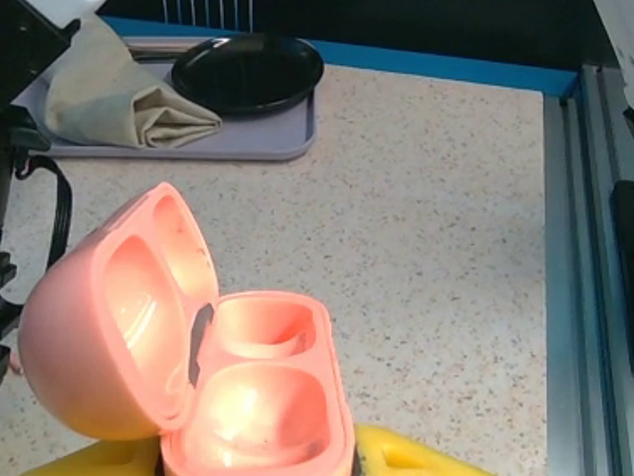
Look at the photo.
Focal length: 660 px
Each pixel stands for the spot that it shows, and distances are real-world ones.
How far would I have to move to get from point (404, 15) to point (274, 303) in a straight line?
Around 26.6 inches
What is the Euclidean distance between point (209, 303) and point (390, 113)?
Around 21.6 inches
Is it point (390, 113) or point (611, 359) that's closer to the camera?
Point (611, 359)
